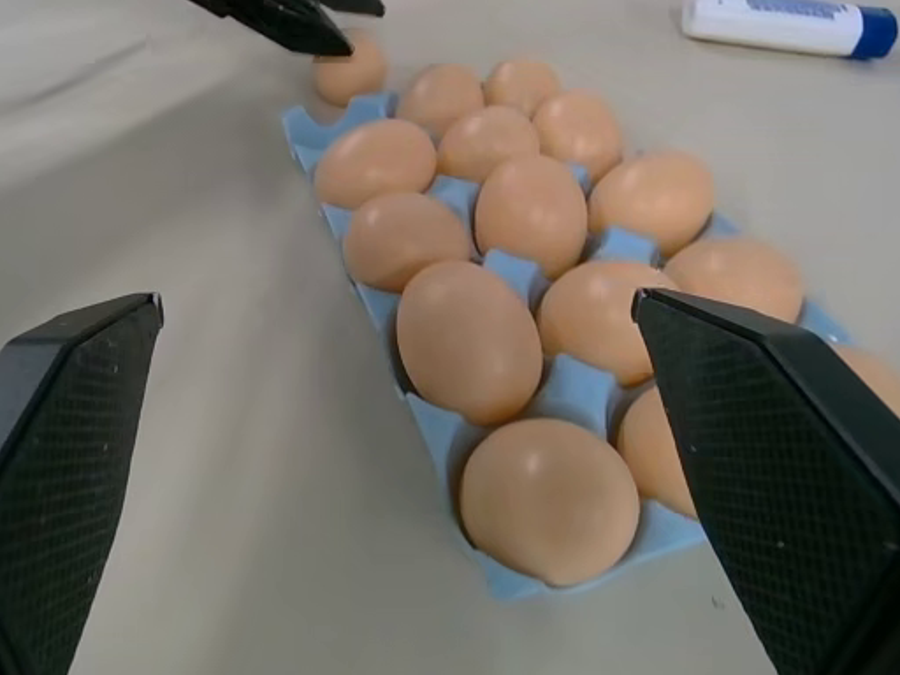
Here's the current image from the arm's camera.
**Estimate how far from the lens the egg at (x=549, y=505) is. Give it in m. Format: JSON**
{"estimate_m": 0.174}

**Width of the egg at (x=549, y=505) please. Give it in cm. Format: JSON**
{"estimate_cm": 4.5}

